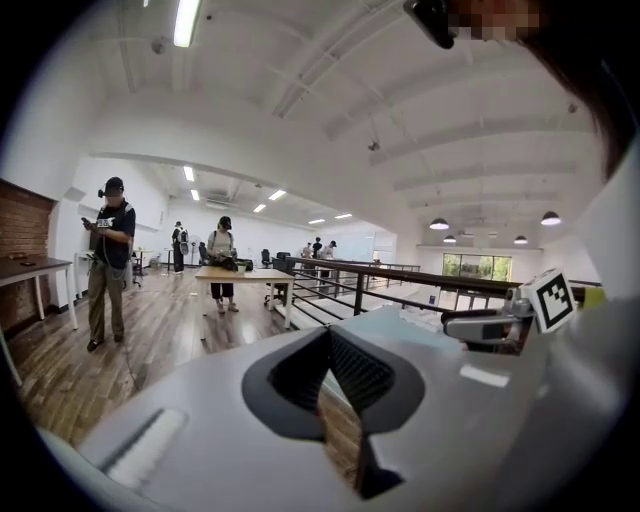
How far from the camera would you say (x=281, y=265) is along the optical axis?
2.742 m

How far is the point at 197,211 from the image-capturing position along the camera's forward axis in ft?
14.574

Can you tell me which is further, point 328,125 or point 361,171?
point 361,171

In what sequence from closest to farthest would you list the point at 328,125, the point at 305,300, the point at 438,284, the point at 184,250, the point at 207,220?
the point at 438,284
the point at 305,300
the point at 328,125
the point at 184,250
the point at 207,220

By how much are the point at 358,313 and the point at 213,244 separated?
224.2cm

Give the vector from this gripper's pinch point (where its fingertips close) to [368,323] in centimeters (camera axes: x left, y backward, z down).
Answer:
(-22.1, -59.4, 30.6)

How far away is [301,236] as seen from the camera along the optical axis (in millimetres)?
5853

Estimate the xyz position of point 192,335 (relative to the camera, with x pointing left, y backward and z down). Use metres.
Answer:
(1.535, -1.294, 0.973)

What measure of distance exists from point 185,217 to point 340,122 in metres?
5.762

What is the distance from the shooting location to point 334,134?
8.319 ft

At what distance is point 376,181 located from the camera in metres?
3.846

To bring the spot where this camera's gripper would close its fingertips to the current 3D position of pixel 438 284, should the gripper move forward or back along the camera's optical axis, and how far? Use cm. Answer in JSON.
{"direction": "forward", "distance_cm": 73.9}

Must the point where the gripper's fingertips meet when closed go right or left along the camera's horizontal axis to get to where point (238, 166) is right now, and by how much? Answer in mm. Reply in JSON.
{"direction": "left", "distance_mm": 1267}

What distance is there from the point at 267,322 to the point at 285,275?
0.777 metres

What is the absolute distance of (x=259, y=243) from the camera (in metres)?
5.465

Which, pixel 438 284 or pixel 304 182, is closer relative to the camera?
pixel 438 284

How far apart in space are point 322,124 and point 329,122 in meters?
0.143

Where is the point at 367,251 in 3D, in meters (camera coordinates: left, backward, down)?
(-1.456, -4.841, -0.043)

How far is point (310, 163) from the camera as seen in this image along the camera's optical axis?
263.5cm

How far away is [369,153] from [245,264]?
11.325 feet

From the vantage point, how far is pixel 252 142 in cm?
190.8

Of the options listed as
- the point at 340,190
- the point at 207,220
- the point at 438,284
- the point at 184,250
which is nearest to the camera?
the point at 438,284

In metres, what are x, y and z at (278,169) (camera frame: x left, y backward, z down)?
(0.754, -2.281, -1.404)

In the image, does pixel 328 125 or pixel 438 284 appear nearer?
pixel 438 284

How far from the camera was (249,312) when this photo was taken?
89.72 inches

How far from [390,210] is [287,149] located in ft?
11.655

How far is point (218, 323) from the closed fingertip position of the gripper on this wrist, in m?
2.356
